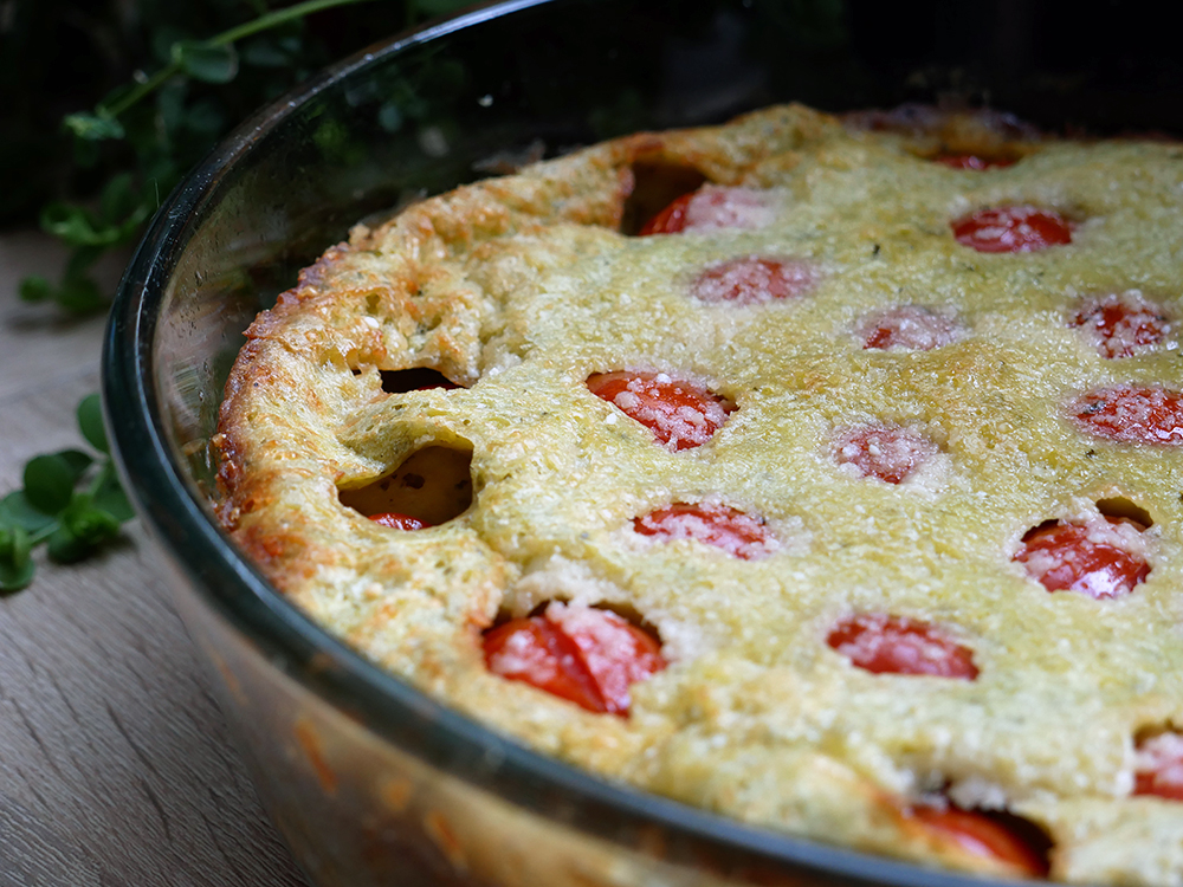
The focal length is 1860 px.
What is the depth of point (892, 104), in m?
0.392
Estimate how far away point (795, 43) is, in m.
0.384
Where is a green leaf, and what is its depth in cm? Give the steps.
Position in the image: (88, 225)
Edges: (41, 221), (137, 227)
Size in the image = sqrt((137 - 41)^2 + (227 - 221)^2) = 96 px
Real size ≈ 2.1 cm
Depth = focal length * real size / size in the image = 1860 * 2.1 / 96 = 40.7 cm
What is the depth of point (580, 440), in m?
0.286
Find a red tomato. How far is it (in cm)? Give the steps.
Position in the image: (576, 655)
Edges: (484, 643), (664, 667)
Size in the image = sqrt((664 - 484)^2 + (667 - 643)^2) = 182 px
Real size ≈ 2.4 cm
Depth = focal length * real size / size in the image = 1860 * 2.4 / 182 = 24.5 cm
